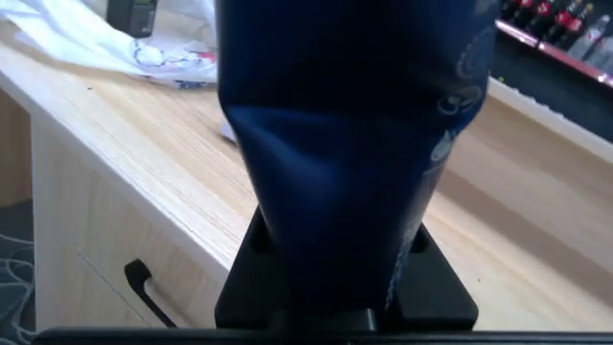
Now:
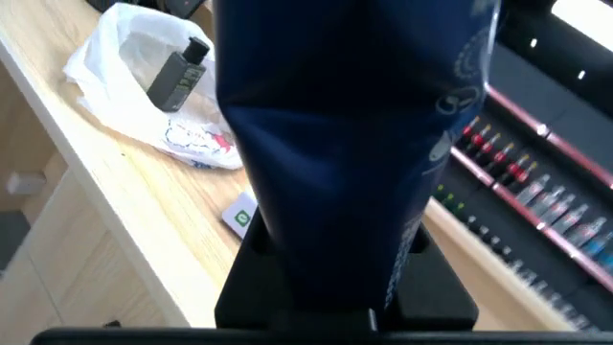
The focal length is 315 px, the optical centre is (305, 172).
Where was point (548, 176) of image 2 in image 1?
[608, 17]
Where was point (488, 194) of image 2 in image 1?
[534, 57]
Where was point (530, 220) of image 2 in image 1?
[589, 75]
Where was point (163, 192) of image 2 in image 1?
[147, 119]
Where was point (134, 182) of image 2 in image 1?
[110, 115]
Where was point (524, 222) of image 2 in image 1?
[581, 80]
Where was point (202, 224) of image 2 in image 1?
[200, 144]
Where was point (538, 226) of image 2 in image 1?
[600, 78]
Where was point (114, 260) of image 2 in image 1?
[111, 199]
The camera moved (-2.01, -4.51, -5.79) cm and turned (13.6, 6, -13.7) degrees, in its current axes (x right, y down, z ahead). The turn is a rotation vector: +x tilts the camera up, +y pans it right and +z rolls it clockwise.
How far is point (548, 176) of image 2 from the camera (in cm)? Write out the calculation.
In image 1: (608, 17)
Lens distortion: small
With the camera's turn undone = (608, 17) rotated by (-13.6, -6, 13.7) degrees = (552, 170)
Disparity in y = 170 − 176 = -6 px, too small to triangulate
Depth by eye ≈ 188.9 cm
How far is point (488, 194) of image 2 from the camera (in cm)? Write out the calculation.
In image 1: (534, 57)
Lens distortion: small
With the camera's turn undone = (534, 57) rotated by (-13.6, -6, 13.7) degrees = (490, 188)
Disparity in y = 188 − 194 = -6 px, too small to triangulate
Depth by eye ≈ 192.8 cm
